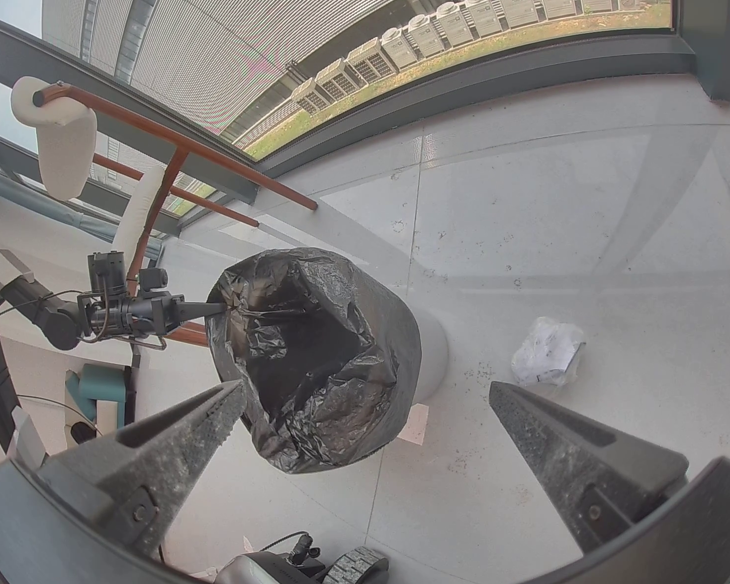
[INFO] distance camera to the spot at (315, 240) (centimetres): 64.8
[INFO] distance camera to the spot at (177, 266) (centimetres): 159.4
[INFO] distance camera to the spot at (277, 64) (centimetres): 47.9
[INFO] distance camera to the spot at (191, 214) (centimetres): 155.4
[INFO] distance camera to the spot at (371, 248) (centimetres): 52.9
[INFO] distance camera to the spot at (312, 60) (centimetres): 46.4
